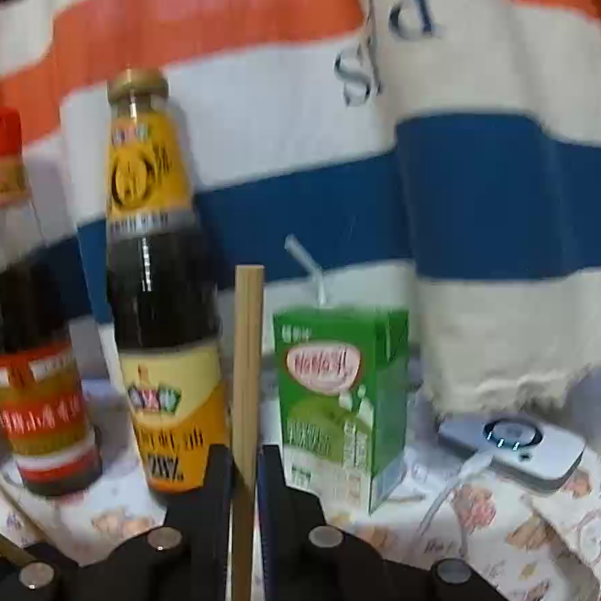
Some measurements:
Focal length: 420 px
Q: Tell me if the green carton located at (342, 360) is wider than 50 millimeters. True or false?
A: True
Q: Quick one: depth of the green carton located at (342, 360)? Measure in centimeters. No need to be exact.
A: 20 centimeters
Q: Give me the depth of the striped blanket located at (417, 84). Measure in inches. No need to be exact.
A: 5 inches
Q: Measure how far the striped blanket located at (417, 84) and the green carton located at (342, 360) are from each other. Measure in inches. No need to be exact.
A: 5 inches
